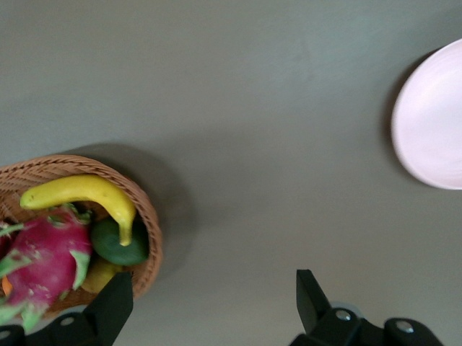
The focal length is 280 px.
How far is the pale pink plate at (427,112) from where the fingertips are? (in centimetres) Leave out the unit.
37.5
For alignment with the banana at (77,187), how should the TCP move sideways and vertically in the tool frame? (in centimetres) Leave out the unit. Count left and up as positive.
[20.1, 1.5]
how far is the banana at (77,187) in front of gripper along the direction its pointing
(in centimetres) Leave out the unit.
22.4
